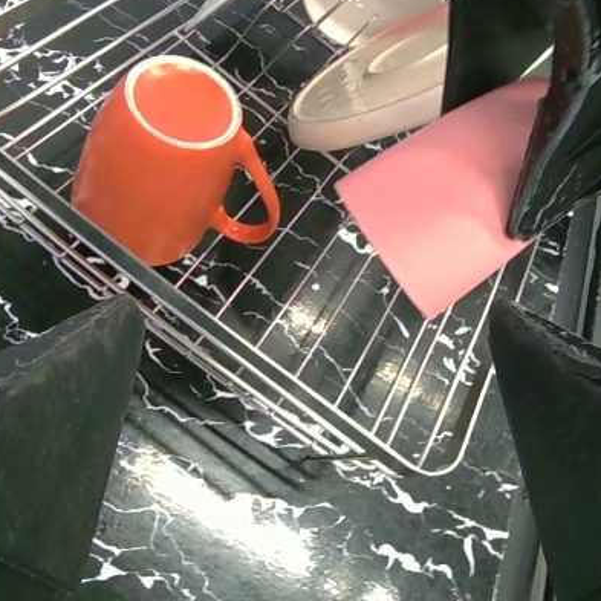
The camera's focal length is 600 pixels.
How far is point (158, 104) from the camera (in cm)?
28.3
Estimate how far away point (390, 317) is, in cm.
44.4
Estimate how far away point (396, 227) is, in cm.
24.4
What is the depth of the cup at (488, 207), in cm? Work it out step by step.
Actual span ≈ 6.7 cm
Edge pixels: (433, 123), (519, 253)
Span in the image = √((519 - 433)² + (253 - 123)²) = 156 px
Depth = focal length · actual span / span in the image = 600 · 6.7 / 156 = 25.8 cm
